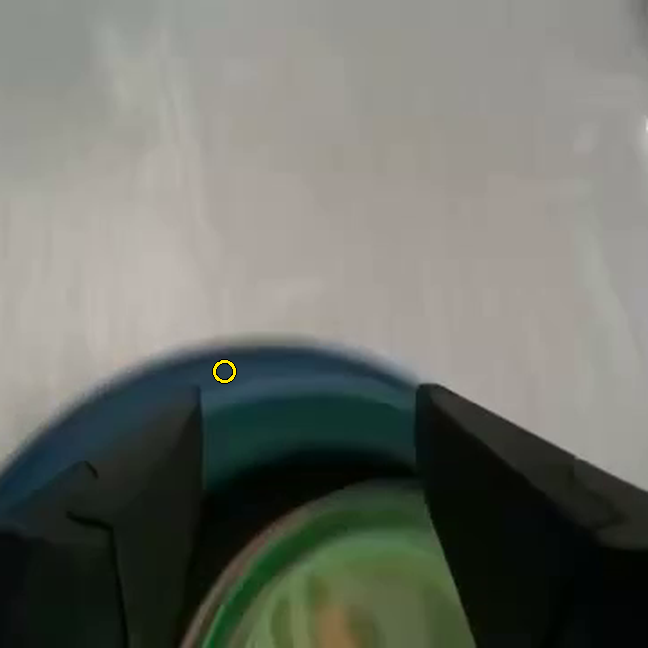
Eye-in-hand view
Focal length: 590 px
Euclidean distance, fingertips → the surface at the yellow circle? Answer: 13.5 centimeters.
